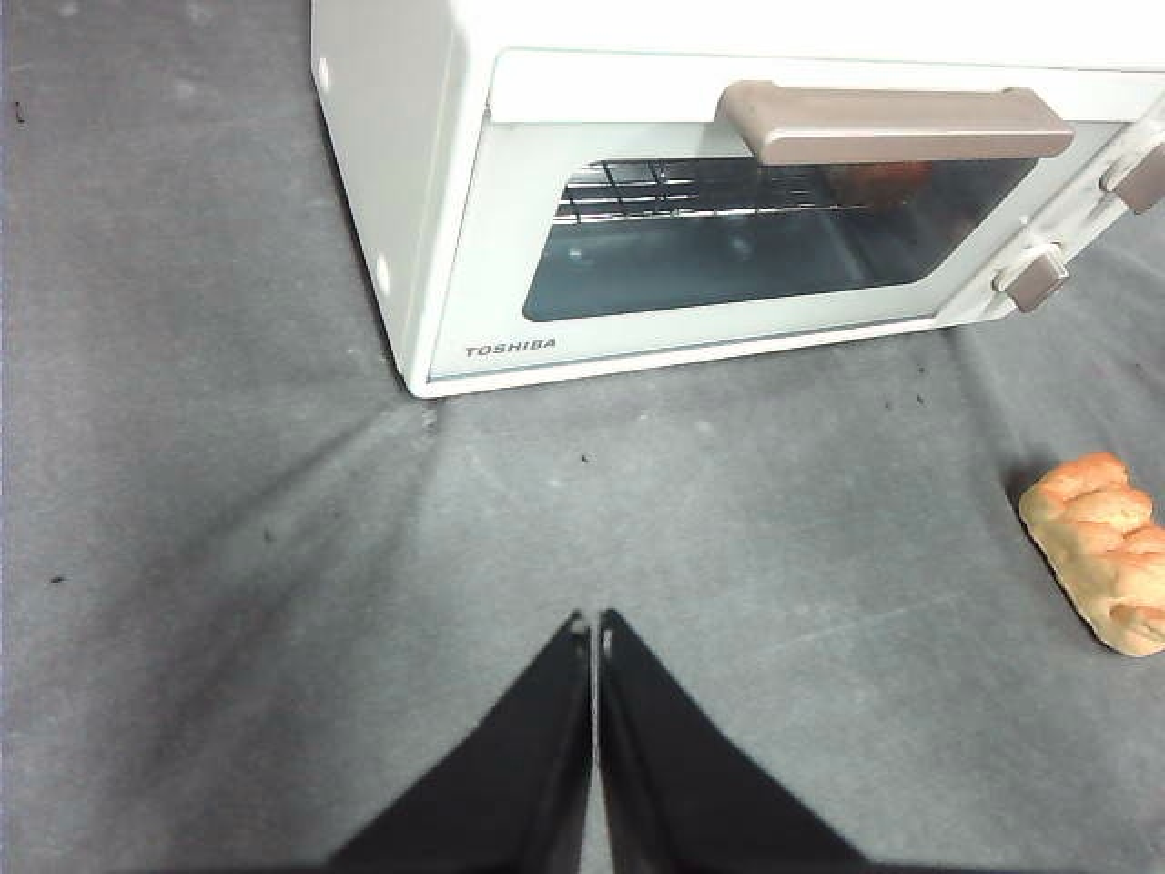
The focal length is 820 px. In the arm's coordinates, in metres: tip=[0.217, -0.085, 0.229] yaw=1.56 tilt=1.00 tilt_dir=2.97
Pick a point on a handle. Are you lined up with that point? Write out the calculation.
Handle: at (790, 126)
Where the gripper would land, going straight down: (452, 843)
Gap right in the picture ≈ 0.061 m
Gap up in the picture ≈ 0.162 m
Picture right, in the arm's axes = (cos(yaw), sin(yaw)) = (cos(1.56), sin(1.56)) = (0.011, 1.000)
Picture up, in the arm's axes = (-sin(yaw), cos(yaw)) = (-1.000, 0.011)
Move = gap right · picture right + gap up · picture up = 0.061 · (0.011, 1.000) + 0.162 · (-1.000, 0.011) = (-0.161, 0.063) m
New position = tip + move = (0.217, -0.085) + (-0.161, 0.063) = (0.056, -0.022) m
Length of the move = √((-0.161)² + 0.063²) = 0.173 m
Lined up (within 0.02 m)? 0.173 ≥ 0.02, so no
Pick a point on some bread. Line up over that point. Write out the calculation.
Bread: at (1094, 528)
Where the gripper would land, going straight down: (452, 843)
Gap right in the picture ≈ 0.306 m
Gap up in the picture ≈ 0.152 m
Picture right, in the arm's axes = (cos(yaw), sin(yaw)) = (cos(1.56), sin(1.56)) = (0.011, 1.000)
Picture up, in the arm's axes = (-sin(yaw), cos(yaw)) = (-1.000, 0.011)
Move = gap right · picture right + gap up · picture up = 0.306 · (0.011, 1.000) + 0.152 · (-1.000, 0.011) = (-0.149, 0.308) m
New position = tip + move = (0.217, -0.085) + (-0.149, 0.308) = (0.068, 0.223) m
Length of the move = √((-0.149)² + 0.308²) = 0.342 m
Lined up before the move (within 0.02 m)? 0.342 ≥ 0.02, so no
